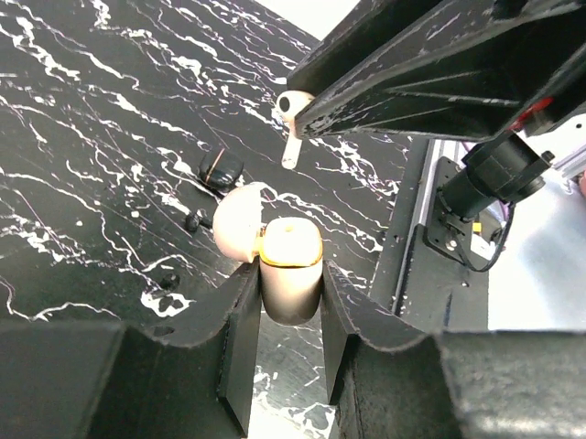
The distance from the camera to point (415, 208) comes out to 21 inches.
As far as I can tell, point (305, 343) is 14 inches from the camera.
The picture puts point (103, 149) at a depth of 15 inches.
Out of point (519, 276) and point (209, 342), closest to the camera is point (209, 342).
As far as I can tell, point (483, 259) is 20 inches from the camera.
